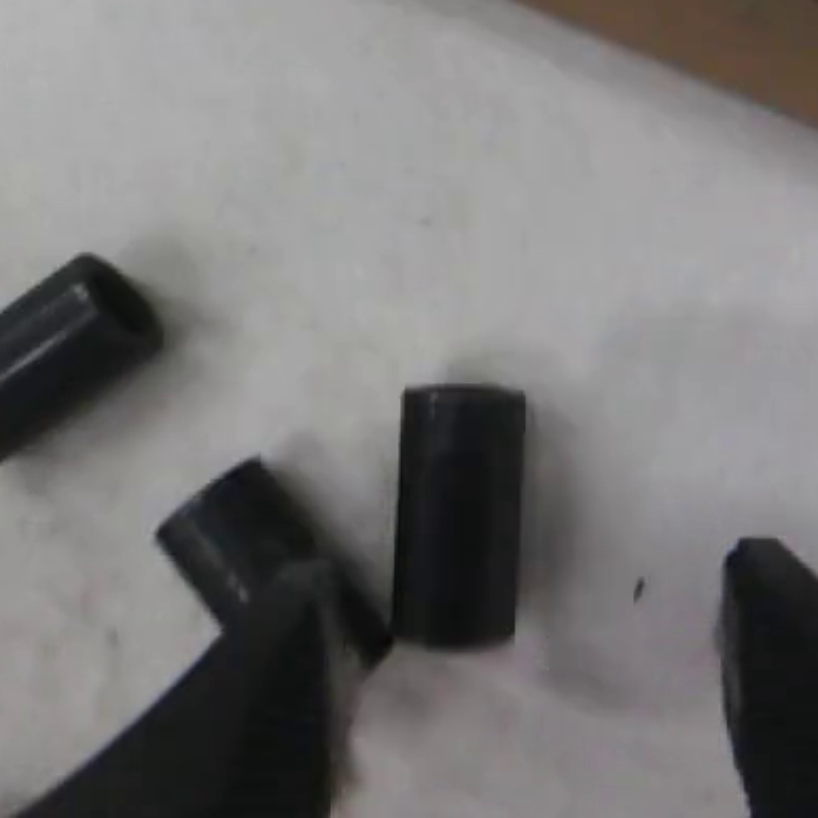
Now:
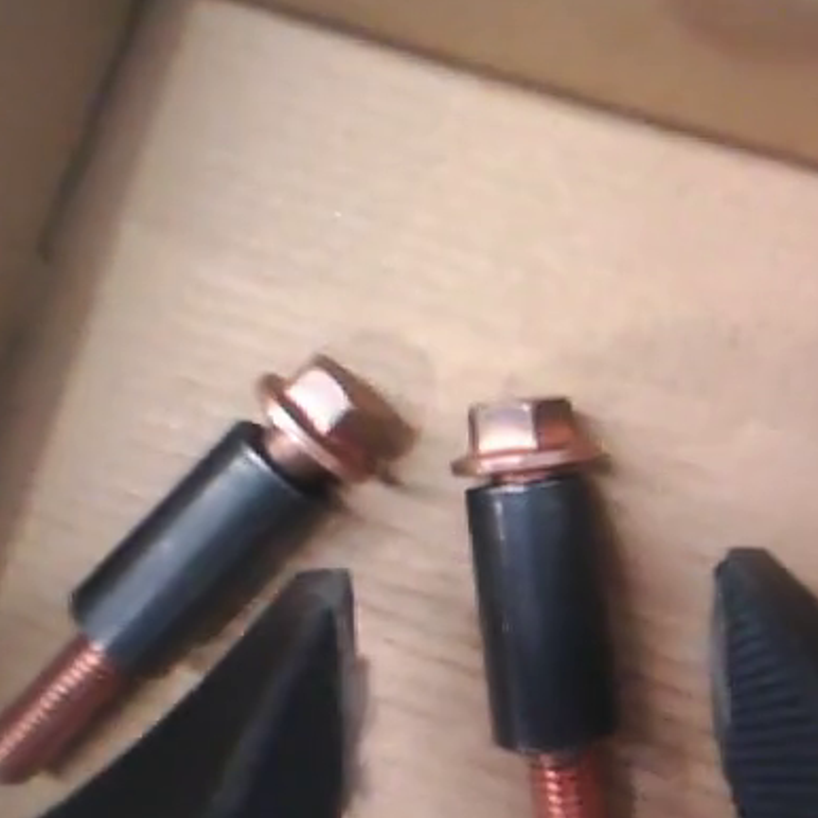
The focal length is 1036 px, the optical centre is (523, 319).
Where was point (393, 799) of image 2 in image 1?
out of view
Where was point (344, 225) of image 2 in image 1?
out of view
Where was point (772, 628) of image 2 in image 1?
on the gripper
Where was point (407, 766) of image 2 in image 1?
out of view
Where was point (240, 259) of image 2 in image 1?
out of view
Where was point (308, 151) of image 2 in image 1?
out of view
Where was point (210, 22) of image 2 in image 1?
out of view
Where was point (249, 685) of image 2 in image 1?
on the gripper
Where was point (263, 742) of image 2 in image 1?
on the gripper
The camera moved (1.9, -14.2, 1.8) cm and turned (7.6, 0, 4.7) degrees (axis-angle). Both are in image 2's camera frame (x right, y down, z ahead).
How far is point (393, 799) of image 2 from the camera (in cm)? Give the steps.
In image 1: out of view, so can't triangulate
Depth by eye ≈ 14.9 cm
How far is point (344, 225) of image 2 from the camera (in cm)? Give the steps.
In image 1: out of view, so can't triangulate
Depth by eye ≈ 16.4 cm
